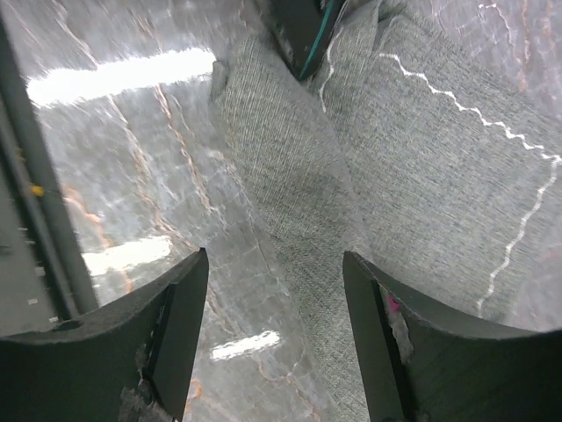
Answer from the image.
The estimated depth of the pale stitched hem @ (x=457, y=105) from the camera is 22.1cm.
From the camera, the spot at pixel (x=345, y=133) is more distant than the spot at pixel (x=276, y=147) by 4.2cm.
The spot at pixel (x=450, y=105) lies at roughly 22.0cm from the camera.
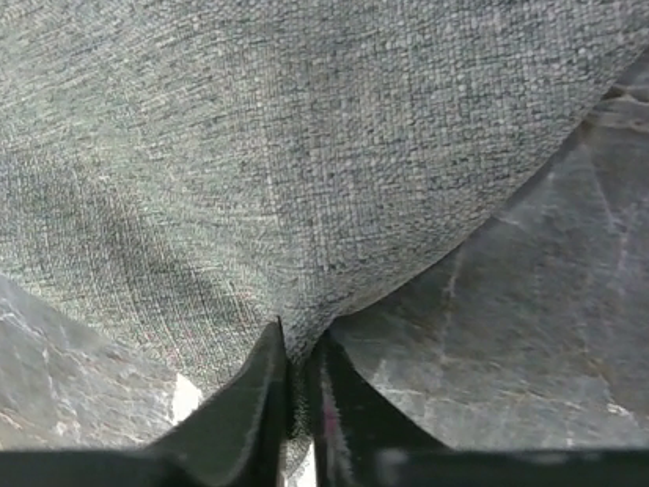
The estimated depth of the cloth @ (x=280, y=93) from the camera is 12.4cm.
The spot at pixel (x=500, y=266) lies at roughly 12.3cm from the camera.
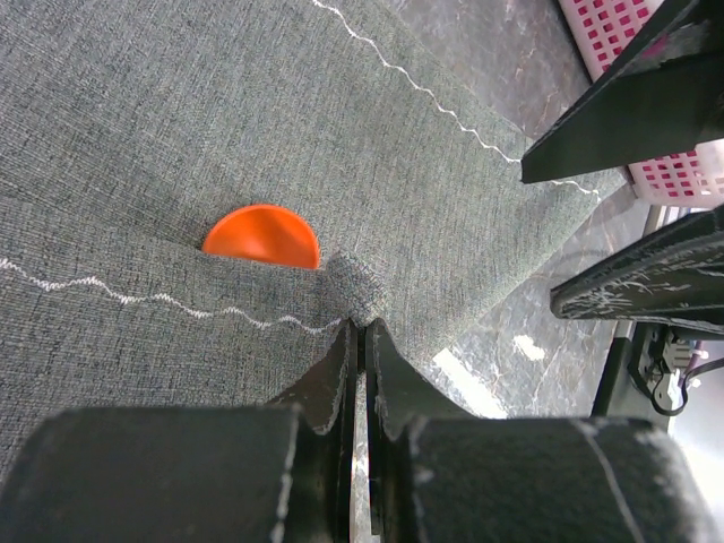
The estimated depth of the dark grey napkin @ (x=226, y=113) from the camera is 18.0cm.
The spot at pixel (x=137, y=95) lies at roughly 15.8cm from the camera.
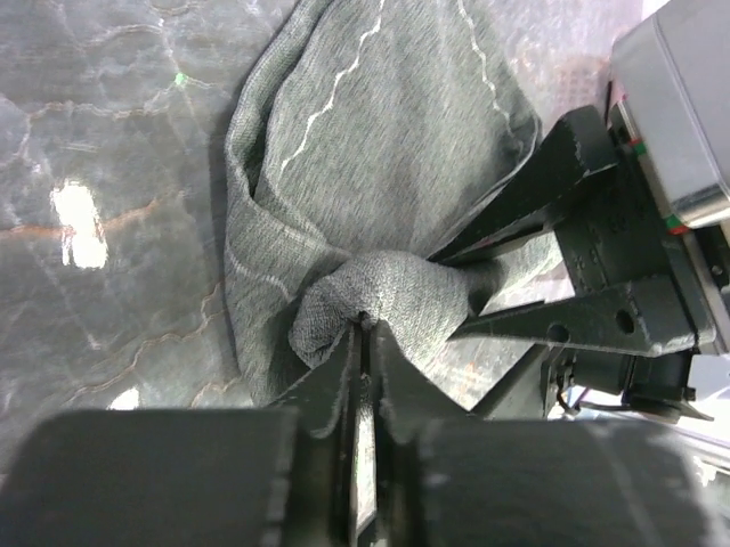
The estimated depth of the napkin @ (x=376, y=148) from the camera is 20.1cm.
The spot at pixel (x=541, y=334) lies at roughly 16.2cm from the camera.
